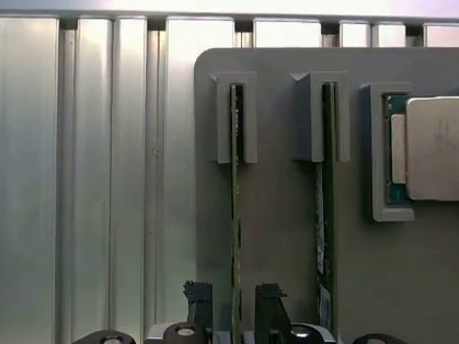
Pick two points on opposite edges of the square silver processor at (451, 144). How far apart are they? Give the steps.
Actual span ≈ 4.3 cm
Edges: (451, 96), (451, 201)
Span in the image = 201 - 96 = 105 px
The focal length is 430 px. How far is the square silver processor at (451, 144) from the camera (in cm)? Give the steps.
Depth = focal length * actual span / span in the image = 430 * 4.3 / 105 = 17.6 cm
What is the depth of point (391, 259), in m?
0.188
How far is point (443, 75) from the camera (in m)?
0.192
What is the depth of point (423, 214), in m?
0.189
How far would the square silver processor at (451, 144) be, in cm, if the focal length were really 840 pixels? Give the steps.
Depth = focal length * actual span / span in the image = 840 * 4.3 / 105 = 34.4 cm
